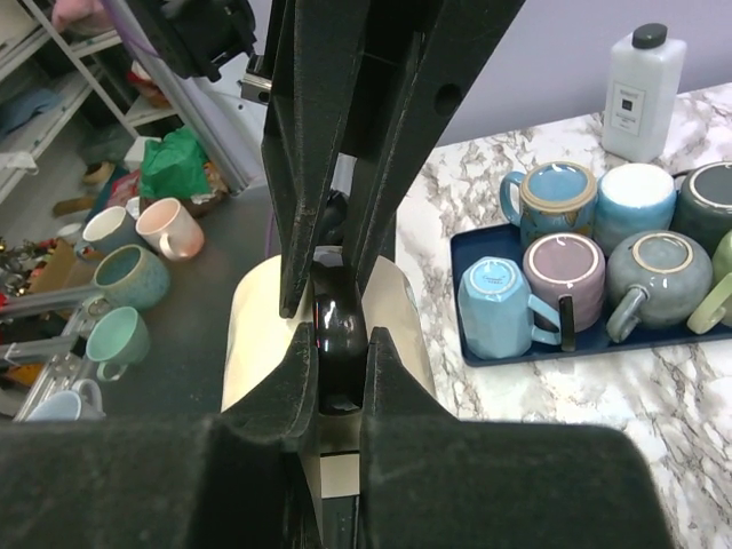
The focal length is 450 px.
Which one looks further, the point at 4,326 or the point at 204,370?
the point at 4,326

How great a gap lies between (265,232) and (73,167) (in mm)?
2527

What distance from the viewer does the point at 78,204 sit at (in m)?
2.491

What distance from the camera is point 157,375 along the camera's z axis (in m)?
0.672

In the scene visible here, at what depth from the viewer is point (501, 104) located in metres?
0.774

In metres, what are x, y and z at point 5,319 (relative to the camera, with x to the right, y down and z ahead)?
(-0.691, 0.081, 0.842)

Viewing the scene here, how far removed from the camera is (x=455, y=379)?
1.745 ft

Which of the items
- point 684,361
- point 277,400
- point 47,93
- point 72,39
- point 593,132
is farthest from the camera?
point 47,93

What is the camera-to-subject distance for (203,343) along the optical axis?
0.684 meters

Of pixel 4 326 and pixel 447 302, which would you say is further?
pixel 4 326

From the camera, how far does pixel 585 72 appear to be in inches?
28.54

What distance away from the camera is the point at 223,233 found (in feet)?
2.767

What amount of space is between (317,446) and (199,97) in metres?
0.792

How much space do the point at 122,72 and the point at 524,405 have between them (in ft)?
9.292

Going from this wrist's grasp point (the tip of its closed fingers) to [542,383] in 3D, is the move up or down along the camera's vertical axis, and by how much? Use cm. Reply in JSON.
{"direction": "down", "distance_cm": 9.9}

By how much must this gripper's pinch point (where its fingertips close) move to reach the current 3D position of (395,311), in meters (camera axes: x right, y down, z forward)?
(0.016, -0.006, 0.023)

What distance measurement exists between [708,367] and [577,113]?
499 mm

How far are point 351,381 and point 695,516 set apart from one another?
0.424m

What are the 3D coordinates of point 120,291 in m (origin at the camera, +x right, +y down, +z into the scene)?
(-0.404, 0.023, 0.725)

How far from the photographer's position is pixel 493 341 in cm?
49.5

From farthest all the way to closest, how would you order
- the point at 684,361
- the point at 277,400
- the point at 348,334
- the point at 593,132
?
1. the point at 593,132
2. the point at 684,361
3. the point at 348,334
4. the point at 277,400

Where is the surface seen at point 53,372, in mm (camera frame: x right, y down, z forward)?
(-533, 161, 749)

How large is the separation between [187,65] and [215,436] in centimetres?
51.2

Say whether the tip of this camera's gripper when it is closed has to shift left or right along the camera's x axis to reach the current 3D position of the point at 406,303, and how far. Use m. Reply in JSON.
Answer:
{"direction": "right", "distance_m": 0.021}

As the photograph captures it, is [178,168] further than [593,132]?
Yes

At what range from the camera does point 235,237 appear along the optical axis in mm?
825

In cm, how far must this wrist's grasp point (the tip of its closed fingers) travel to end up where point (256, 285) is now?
5.0
